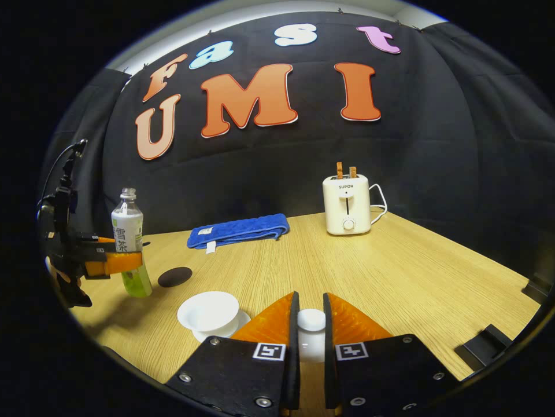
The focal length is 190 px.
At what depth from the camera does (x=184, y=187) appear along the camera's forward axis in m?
0.776

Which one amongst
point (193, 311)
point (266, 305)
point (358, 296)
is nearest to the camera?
point (193, 311)

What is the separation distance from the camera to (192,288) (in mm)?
339

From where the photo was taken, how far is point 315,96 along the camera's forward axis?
61.1 centimetres

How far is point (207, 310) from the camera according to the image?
0.181 m

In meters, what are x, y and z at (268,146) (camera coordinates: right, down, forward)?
(-0.042, -0.277, 0.700)

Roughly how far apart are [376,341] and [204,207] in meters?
0.835

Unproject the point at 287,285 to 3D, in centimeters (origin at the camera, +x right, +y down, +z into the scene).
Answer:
(1.4, 15.9, 31.2)

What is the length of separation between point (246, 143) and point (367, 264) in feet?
2.116

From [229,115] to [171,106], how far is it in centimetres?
33.9

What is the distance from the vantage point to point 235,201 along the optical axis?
2.565ft

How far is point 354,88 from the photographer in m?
0.572

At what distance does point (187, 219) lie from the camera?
825mm

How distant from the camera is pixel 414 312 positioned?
0.159 metres

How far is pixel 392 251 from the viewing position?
1.129 ft

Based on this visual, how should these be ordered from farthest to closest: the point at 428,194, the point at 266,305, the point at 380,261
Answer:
1. the point at 428,194
2. the point at 380,261
3. the point at 266,305

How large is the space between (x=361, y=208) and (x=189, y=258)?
0.529 metres

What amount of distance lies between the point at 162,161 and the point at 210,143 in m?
0.271

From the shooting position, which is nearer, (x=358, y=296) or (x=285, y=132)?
(x=358, y=296)

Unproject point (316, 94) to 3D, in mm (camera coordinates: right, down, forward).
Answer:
(134, -525, 607)

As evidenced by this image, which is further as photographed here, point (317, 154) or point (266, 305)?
point (317, 154)

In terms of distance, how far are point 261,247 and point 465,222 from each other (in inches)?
31.38

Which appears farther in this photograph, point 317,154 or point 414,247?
point 317,154
